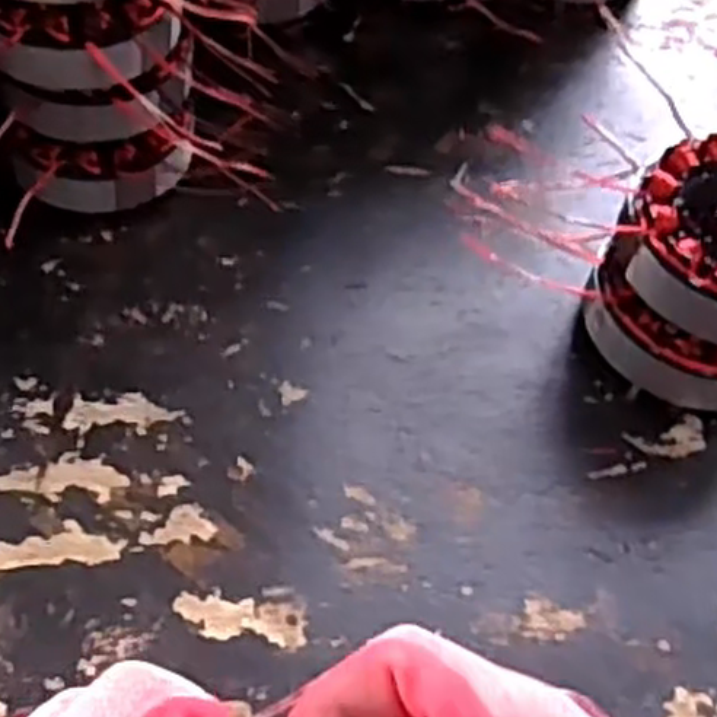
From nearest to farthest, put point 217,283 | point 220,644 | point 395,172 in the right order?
point 220,644 < point 217,283 < point 395,172

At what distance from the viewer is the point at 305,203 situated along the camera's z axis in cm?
49.4

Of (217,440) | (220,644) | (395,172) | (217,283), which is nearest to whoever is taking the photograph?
(220,644)

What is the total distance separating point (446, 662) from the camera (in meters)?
0.284

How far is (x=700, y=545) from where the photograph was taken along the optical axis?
423mm

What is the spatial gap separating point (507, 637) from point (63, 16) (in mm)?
281

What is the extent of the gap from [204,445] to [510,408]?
128mm

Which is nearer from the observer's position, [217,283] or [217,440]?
[217,440]

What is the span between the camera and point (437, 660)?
28.4 centimetres

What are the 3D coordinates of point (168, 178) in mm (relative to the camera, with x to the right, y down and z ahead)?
(-86, -81, 465)

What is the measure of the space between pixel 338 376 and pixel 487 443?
2.58 inches

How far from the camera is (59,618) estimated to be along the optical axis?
37.0 centimetres

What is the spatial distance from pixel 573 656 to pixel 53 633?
0.181 metres

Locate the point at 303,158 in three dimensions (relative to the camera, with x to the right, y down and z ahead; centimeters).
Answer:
(-2.7, -9.8, 50.8)

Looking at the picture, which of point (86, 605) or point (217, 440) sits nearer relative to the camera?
point (86, 605)

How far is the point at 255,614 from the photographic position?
382 millimetres

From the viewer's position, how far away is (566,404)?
0.454 meters

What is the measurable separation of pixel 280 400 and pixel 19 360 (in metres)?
0.109

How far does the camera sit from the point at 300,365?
44.5 cm

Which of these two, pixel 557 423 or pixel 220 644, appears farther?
pixel 557 423

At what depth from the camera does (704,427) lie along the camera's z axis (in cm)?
45.4

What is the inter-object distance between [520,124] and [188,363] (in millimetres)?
222

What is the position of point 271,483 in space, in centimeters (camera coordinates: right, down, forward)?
(-3.4, 4.7, 41.3)
